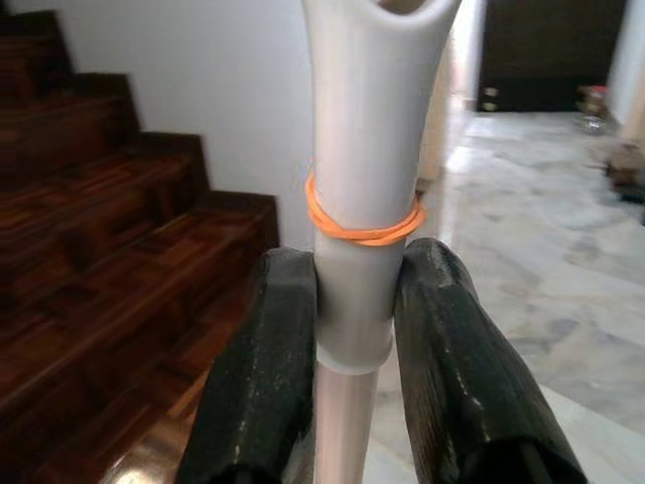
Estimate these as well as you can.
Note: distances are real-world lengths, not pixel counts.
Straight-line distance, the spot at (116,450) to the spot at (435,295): 35.5 in.
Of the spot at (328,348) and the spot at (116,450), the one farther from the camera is the spot at (116,450).
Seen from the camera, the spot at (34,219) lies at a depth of 34.9 in.
